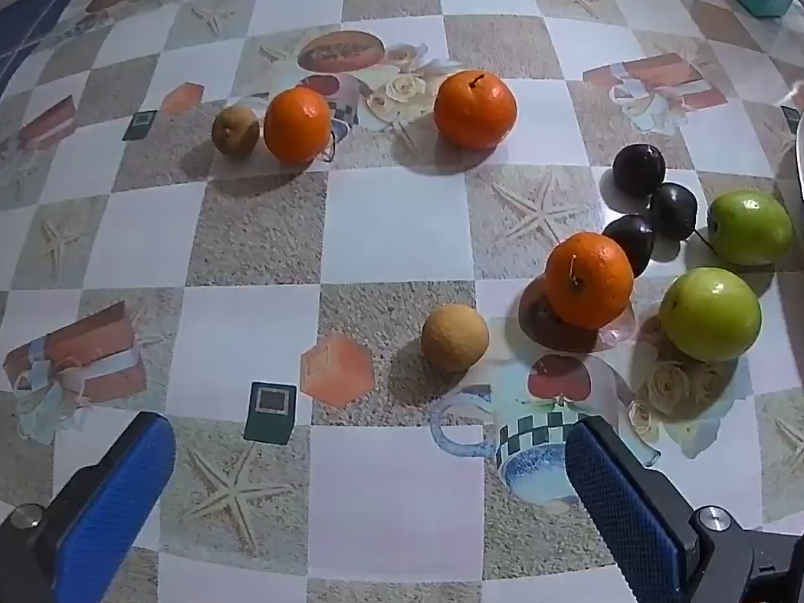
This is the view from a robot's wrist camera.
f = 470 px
- Width of the small tan round fruit seen at <454, 331> greater than 0.04 metres?
- No.
- Quick one: depth of the small tan round fruit seen at <454, 331>, in m? Round it.
- 0.17 metres.
